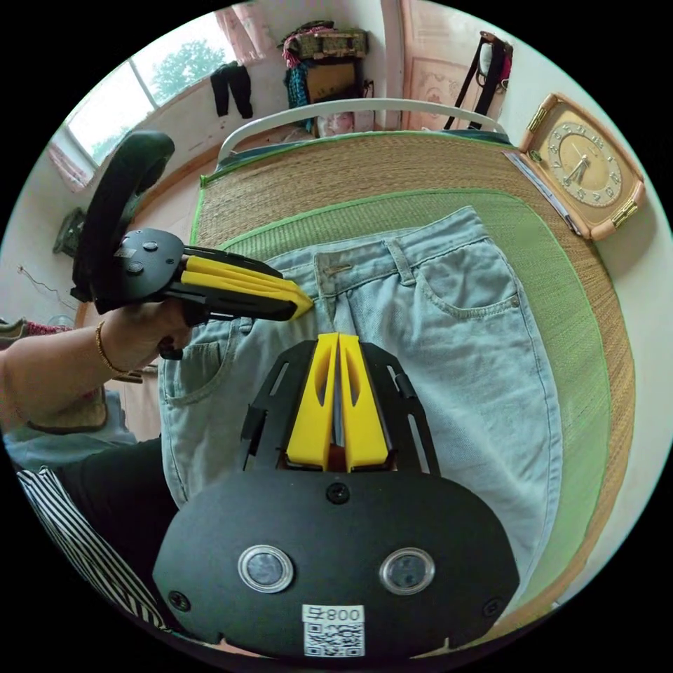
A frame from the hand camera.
> I need to know which is nearer the camera, point (489, 366) or point (293, 172).
point (489, 366)
> Nearer to camera: point (345, 174), or point (354, 250)?
point (354, 250)
> Point (489, 366) and point (345, 174): distance? [m]
approximately 0.399 meters
> How distant is point (293, 172) from point (374, 494)? [m]
approximately 0.480 meters
> Distance of point (458, 218) relative to point (207, 404)? [m]
approximately 0.389 meters
